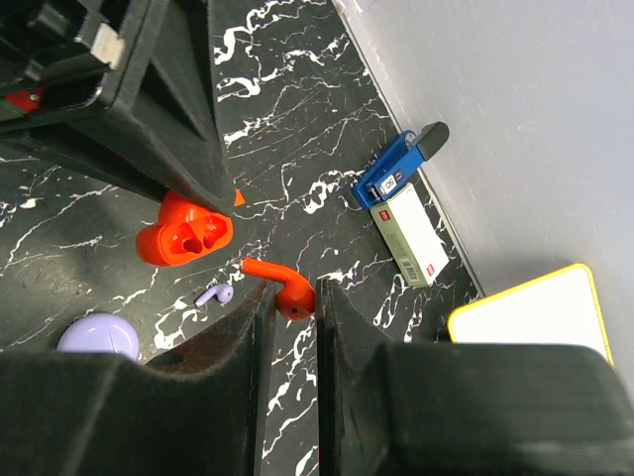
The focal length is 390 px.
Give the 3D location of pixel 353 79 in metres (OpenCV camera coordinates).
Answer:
(0.043, -0.198, 0.475)

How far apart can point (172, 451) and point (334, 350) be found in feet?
0.146

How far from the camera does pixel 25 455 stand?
0.091ft

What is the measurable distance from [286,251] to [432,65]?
300 millimetres

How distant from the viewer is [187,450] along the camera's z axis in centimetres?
4.4

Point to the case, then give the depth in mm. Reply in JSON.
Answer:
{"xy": [186, 233], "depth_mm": 183}

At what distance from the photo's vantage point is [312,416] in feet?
1.250

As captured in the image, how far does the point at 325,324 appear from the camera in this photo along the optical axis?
0.313ft

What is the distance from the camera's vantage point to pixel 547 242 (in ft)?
1.756

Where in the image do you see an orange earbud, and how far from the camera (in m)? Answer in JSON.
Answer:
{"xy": [287, 291], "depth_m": 0.142}

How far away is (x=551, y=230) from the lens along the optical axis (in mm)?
521

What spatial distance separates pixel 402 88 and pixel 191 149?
0.432 m

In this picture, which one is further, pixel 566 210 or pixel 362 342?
pixel 566 210

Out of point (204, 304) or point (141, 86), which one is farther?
point (204, 304)

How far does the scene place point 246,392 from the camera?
0.207ft

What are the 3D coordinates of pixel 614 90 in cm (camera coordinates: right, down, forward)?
(29.9, -15.2, 38.8)

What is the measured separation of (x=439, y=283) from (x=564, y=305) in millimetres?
163

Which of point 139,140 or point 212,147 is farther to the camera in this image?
point 212,147

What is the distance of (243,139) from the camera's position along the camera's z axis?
36.8 cm
